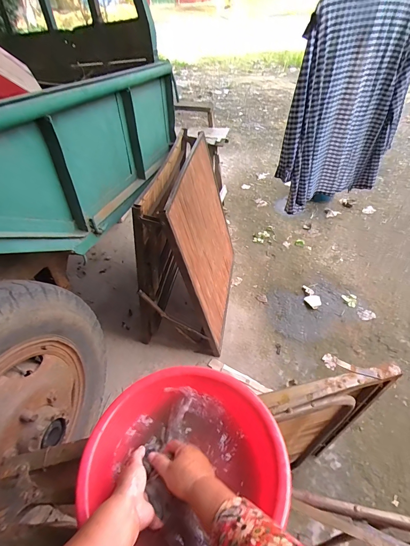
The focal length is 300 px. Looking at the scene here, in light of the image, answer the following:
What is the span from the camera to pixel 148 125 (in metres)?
1.47

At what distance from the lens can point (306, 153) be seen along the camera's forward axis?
1045 mm

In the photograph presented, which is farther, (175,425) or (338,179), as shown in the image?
(338,179)

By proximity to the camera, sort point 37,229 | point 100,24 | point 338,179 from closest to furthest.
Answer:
point 37,229
point 338,179
point 100,24

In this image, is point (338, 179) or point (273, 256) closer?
point (338, 179)

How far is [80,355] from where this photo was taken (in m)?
1.21

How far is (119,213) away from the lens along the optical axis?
1293mm

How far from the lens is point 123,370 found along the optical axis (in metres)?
1.67

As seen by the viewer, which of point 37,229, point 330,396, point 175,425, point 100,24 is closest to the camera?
point 175,425

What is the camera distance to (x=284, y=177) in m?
1.10

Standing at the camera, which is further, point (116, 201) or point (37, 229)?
point (116, 201)

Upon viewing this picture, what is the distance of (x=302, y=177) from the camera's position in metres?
1.10

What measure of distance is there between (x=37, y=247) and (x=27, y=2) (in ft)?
4.31

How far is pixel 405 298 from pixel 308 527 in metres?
1.45

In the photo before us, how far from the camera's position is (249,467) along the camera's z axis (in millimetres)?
577

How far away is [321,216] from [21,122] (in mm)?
2490

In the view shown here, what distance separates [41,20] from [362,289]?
2.35 m

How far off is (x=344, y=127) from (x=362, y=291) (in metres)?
1.27

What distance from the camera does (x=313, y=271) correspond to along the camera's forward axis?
216.6 centimetres

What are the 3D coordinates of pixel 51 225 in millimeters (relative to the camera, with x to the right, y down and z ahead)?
(-538, -166, 1047)

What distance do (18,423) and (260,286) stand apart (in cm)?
159.0

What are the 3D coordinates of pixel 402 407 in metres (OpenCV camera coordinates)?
(0.943, 0.642, 1.424)

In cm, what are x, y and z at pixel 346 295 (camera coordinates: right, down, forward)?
(93.6, 14.7, 198.1)
